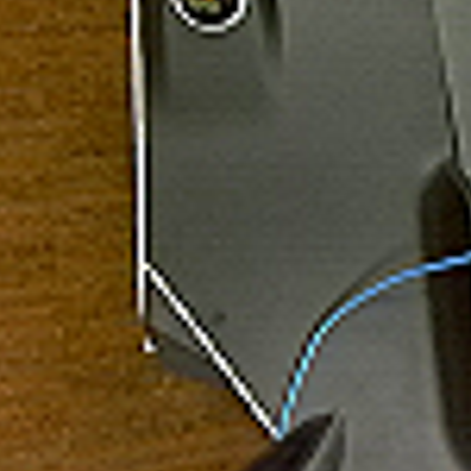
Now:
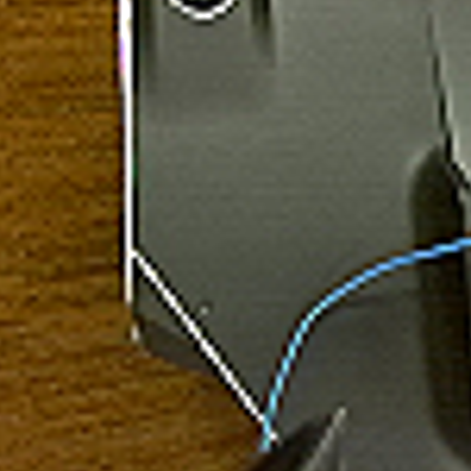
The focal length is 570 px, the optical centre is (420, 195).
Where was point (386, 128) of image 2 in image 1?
[395, 140]
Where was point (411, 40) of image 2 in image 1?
[419, 52]
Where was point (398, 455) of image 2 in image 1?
[412, 466]
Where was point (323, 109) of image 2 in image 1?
[332, 122]
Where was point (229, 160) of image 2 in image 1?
[240, 173]
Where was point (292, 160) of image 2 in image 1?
[302, 172]
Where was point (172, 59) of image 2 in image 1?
[183, 74]
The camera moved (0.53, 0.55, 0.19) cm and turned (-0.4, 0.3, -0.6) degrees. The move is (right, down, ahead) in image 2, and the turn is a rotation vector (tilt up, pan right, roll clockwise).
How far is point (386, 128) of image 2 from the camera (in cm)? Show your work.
In image 1: (395, 140)
Lens distortion: small
Without the rotation = (395, 140) rotated by (0.4, -0.3, 0.6) degrees = (393, 136)
Shift in y = 136 − 128 = 8 px, too small to triangulate
Estimated depth ≈ 43.5 cm
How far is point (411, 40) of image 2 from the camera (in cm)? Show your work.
In image 1: (419, 52)
Lens distortion: small
Without the rotation = (419, 52) rotated by (0.4, -0.3, 0.6) degrees = (418, 48)
Shift in y = 48 − 40 = 8 px, too small to triangulate
Estimated depth ≈ 45.5 cm
